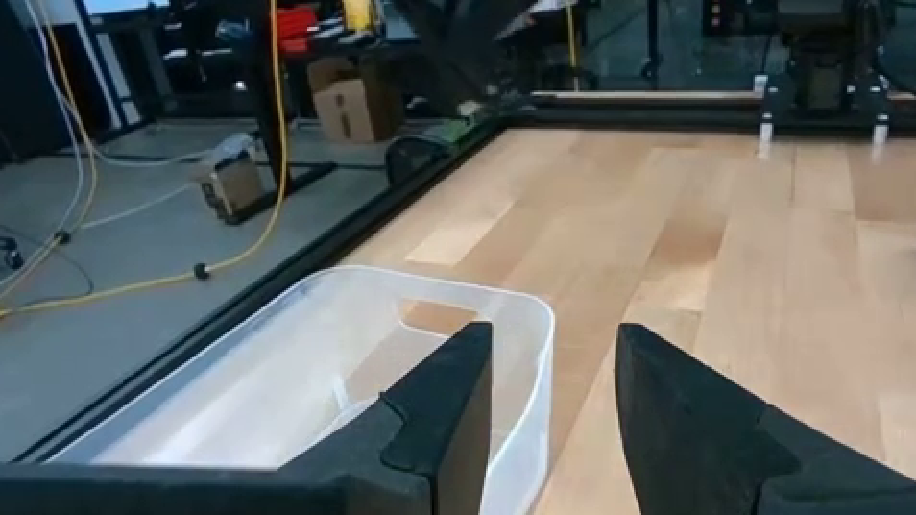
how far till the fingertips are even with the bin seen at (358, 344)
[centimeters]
23.7
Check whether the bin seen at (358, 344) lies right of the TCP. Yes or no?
No.
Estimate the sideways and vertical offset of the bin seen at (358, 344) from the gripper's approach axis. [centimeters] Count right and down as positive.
-9.6, 13.2
